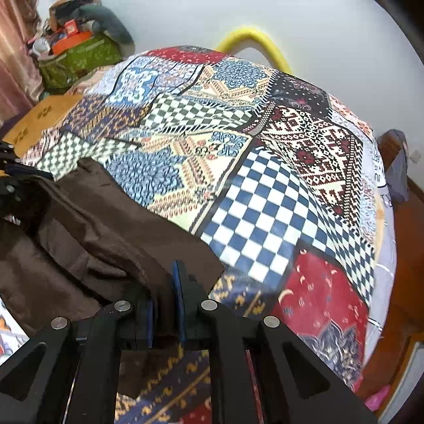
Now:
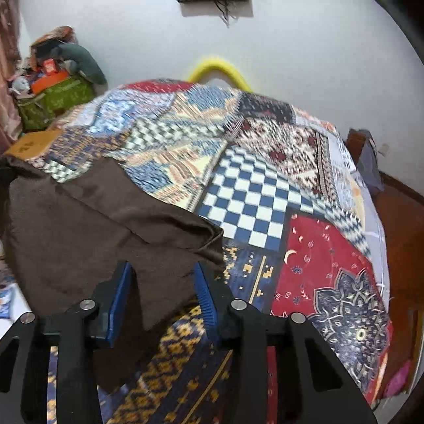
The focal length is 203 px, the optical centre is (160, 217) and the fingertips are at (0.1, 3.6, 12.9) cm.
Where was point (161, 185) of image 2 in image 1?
[171, 186]
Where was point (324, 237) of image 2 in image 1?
[327, 282]
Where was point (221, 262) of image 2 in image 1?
[211, 283]
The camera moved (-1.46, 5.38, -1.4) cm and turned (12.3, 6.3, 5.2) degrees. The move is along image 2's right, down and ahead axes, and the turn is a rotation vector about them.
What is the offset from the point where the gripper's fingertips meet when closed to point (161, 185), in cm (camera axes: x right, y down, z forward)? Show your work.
In image 1: (171, 186)
Lens distortion: small
Corrected for the turn = (171, 186) rotated by (-12.3, -6.3, -5.2) degrees = (148, 230)
Shift in y = 230 - 185 = 45 px
Pixels from centre = 230 - 217 = 13 px
Depth = (focal length * move down - pixels from centre * move ahead) / shift = (203 * 5.38 - 13 * (-1.4)) / 45 = (1092.14 - (-18.2)) / 45 = 1110.34 / 45 = 24.7 cm
Right of the camera = (x - centre x) * depth / focal length = (161 - 160) * 24.7 / 203 = 0.1 cm
Down from the camera = (y - centre y) * depth / focal length = (185 - 217) * 24.7 / 203 = -3.9 cm
From the fingertips = (right, down, depth) - fingertips = (0.1, -3.9, 24.7) - (0.1, 3.6, 12.9) = (0.0, -7.5, 11.8) cm
Between the fingers? no
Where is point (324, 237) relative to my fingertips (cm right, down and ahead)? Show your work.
In image 1: (327, 282)
Lens distortion: too large to triangulate
Estimated depth ≈ 14.4 cm
Right of the camera ≈ 15.5 cm
Down from the camera ≈ 1.9 cm
From the fingertips = (right, down, depth) - fingertips = (15.5, 1.9, 14.4) - (0.1, 3.6, 12.9) = (15.4, -1.7, 1.5) cm
Between the fingers? no
